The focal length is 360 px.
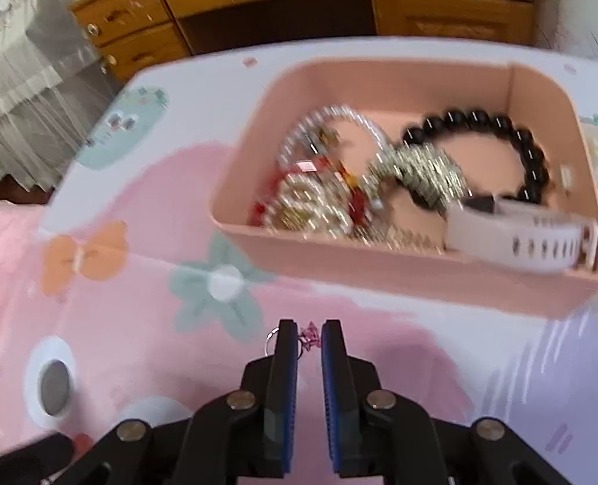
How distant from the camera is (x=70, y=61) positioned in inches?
34.27

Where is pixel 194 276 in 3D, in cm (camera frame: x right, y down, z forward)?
(-6.1, 2.0, 20.3)

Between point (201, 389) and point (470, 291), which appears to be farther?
point (201, 389)

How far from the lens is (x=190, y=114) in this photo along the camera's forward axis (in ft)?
0.947

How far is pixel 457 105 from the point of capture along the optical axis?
0.198 m

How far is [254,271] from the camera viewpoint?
0.194 m

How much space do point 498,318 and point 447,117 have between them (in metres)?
0.121

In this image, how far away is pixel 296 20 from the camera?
2.434 feet

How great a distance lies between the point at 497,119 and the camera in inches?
7.22

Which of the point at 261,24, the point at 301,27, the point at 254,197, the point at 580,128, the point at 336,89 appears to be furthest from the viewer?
the point at 261,24

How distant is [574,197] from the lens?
0.431 ft

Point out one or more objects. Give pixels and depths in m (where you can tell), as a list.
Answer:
- pink tray (400, 275): 0.144 m
- white watch strap (521, 237): 0.099 m
- black bead bracelet (516, 138)
- small pink-charm ring (303, 340)

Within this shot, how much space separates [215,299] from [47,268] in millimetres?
178

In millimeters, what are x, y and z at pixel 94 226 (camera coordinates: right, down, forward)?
(-164, -12, 253)

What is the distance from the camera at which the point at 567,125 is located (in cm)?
13.9

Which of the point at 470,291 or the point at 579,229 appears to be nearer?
the point at 579,229

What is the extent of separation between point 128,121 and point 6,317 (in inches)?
8.93

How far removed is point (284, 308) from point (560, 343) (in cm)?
14.0
